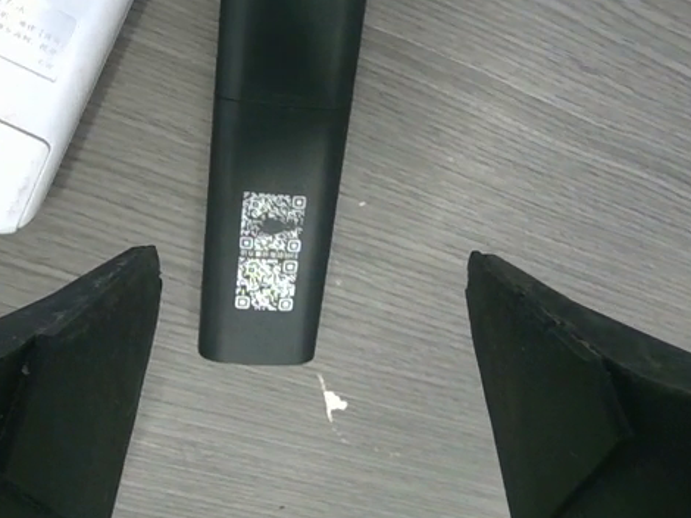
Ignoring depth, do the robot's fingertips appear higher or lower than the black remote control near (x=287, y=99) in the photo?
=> lower
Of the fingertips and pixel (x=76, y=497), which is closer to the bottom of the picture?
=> pixel (x=76, y=497)
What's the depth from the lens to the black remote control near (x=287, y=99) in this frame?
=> 17.8cm
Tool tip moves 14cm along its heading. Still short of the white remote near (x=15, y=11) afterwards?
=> no
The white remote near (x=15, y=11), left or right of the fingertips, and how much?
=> left: 7.4cm
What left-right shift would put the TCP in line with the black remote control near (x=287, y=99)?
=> left: 0.6cm
